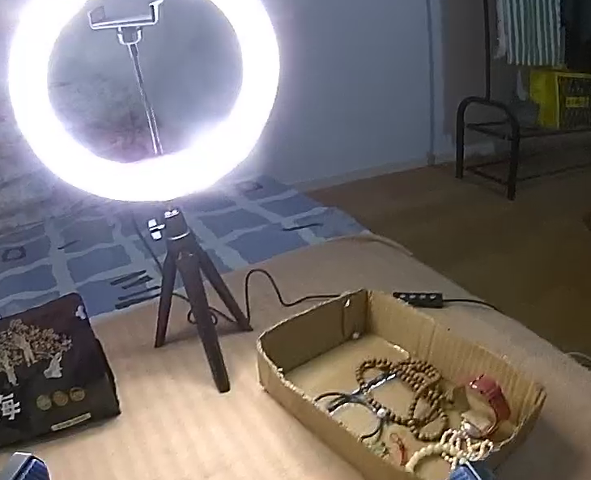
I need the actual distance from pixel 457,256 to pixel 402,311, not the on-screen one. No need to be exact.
Around 1031 mm
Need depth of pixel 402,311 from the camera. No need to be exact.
Around 550 mm
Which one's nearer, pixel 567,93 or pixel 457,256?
Pixel 457,256
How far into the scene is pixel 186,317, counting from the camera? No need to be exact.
Around 674 mm
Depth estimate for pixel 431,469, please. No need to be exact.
Around 400 mm
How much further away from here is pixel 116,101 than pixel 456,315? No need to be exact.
Around 510 mm
